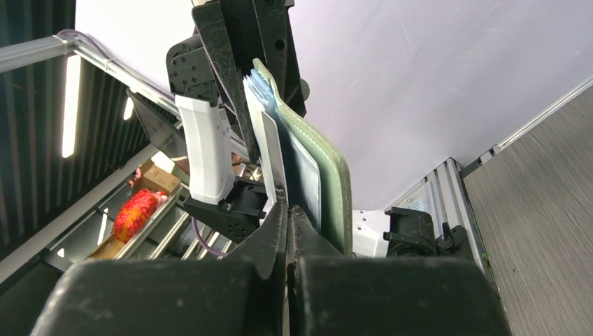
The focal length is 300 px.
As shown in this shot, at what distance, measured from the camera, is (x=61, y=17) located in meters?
2.17

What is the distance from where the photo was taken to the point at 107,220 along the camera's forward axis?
3.87 metres

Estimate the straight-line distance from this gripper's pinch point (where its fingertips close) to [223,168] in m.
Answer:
0.31

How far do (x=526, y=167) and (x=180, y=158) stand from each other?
2.453 ft

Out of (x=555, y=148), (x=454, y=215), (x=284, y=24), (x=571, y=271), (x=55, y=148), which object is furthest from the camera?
(x=55, y=148)

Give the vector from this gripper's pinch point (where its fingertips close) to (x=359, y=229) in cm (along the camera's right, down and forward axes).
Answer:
(10.0, 6.7, 29.5)

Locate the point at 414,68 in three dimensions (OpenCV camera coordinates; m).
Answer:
(0.243, -0.207, 0.601)

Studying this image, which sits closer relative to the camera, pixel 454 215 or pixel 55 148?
pixel 454 215

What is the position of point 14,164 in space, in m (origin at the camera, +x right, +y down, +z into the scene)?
(-2.355, -0.065, 2.530)

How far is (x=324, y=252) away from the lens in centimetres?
8.4

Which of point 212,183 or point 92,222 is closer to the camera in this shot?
point 212,183

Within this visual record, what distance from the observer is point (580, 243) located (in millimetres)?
350

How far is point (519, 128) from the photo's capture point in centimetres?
58.0

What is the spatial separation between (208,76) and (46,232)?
13.773ft

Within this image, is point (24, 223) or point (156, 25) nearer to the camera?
point (156, 25)

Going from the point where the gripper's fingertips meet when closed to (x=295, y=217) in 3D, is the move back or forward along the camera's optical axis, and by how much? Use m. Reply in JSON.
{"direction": "back", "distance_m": 0.031}

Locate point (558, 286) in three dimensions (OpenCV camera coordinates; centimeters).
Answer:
(30.6, 13.2, 34.5)

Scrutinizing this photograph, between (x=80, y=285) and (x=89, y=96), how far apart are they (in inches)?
140.69

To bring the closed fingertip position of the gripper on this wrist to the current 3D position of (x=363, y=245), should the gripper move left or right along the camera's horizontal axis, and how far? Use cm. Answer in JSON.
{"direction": "right", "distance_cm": 10.6}

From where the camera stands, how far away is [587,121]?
0.43m

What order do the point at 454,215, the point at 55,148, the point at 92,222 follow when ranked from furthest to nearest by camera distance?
the point at 92,222 → the point at 55,148 → the point at 454,215

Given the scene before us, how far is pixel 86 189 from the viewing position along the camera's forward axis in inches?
151.40

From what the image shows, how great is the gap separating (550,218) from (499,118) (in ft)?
0.94

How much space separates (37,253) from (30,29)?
2.50 meters

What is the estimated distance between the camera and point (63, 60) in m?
2.38

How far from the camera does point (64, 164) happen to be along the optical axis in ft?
10.31

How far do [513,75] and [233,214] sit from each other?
572 millimetres
